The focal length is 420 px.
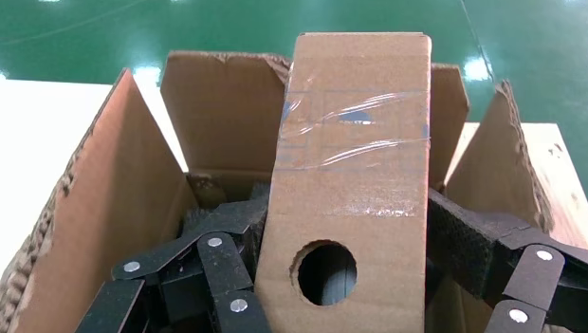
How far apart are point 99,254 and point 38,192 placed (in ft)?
0.964

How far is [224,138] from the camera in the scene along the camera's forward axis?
41.7 cm

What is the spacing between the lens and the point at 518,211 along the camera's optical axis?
0.866 feet

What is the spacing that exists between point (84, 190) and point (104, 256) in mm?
57

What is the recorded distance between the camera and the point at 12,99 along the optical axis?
0.636 meters

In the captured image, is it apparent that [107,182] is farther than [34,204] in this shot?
No

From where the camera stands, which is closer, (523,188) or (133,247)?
(523,188)

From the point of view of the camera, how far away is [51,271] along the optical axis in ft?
0.856

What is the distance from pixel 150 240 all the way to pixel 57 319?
125 mm

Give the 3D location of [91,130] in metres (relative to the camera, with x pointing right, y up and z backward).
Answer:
(-0.140, 0.025, -0.298)

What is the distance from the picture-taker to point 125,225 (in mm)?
345

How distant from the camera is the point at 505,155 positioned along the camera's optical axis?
29.1cm

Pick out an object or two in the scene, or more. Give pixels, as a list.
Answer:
- box [356,175]

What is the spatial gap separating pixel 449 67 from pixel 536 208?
0.135 metres

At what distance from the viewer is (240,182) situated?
464 millimetres

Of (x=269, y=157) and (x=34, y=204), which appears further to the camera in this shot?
(x=34, y=204)

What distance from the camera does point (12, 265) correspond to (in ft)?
0.784

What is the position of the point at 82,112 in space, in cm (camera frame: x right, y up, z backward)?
(-30.3, 7.7, -61.9)
